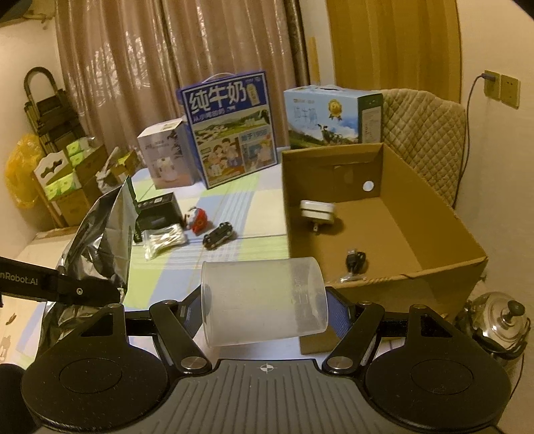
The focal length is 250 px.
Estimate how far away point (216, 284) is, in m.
0.125
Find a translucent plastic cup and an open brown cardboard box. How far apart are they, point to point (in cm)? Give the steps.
Translucent plastic cup: at (264, 300), depth ≈ 12.3 cm
Open brown cardboard box: at (433, 230), depth ≈ 30.1 cm
Gap across the image ≈ 24.3 cm
Depth gap = 30.1 − 12.3 = 17.8 cm
Total distance = √(gap across the image² + depth gap²) = √(24.3² + 17.8²) = 30.1 cm
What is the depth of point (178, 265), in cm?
44.8
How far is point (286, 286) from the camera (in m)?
0.128
